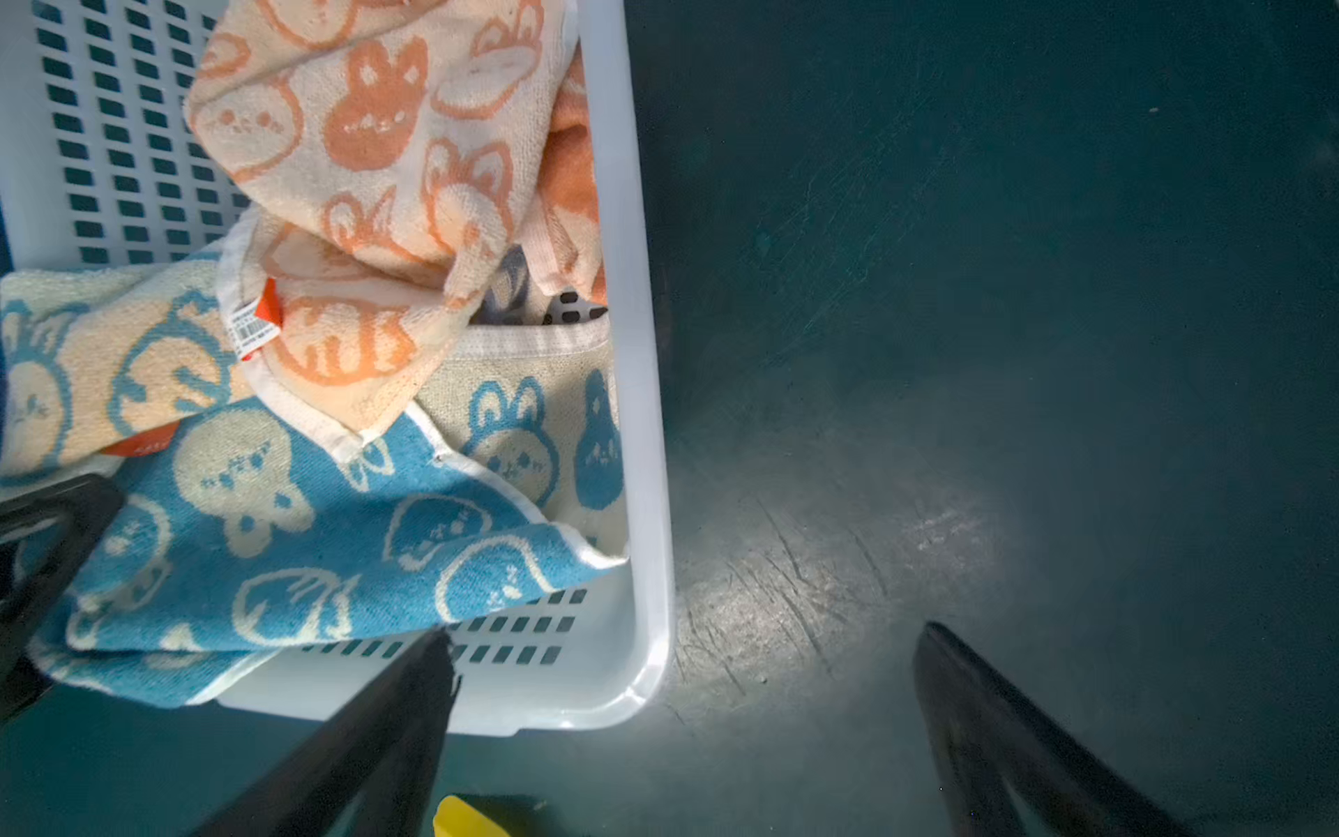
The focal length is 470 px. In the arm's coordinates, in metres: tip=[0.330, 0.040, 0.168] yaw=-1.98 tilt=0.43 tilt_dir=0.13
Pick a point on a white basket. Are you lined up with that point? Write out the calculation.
White basket: pixel (114, 193)
Going straight down, the gripper lands at: (733, 466)
Offset right in the image ≈ -0.241 m
Offset up in the image ≈ 0.116 m
Image right, in the arm's axes = (cos(yaw), sin(yaw)) = (cos(-1.98), sin(-1.98)) = (-0.398, -0.917)
Image up, in the arm's axes = (-sin(yaw), cos(yaw)) = (0.917, -0.398)
Move = offset right * image right + offset up * image up = -0.241 * (-0.398, -0.917) + 0.116 * (0.917, -0.398) = (0.202, 0.175) m
Target = tip + move = (0.330, 0.040) + (0.202, 0.175) = (0.532, 0.215) m
Length of the move = sqrt(0.202^2 + 0.175^2) = 0.267 m
Lined up (within 0.02 m)? 0.267 >= 0.02, so no
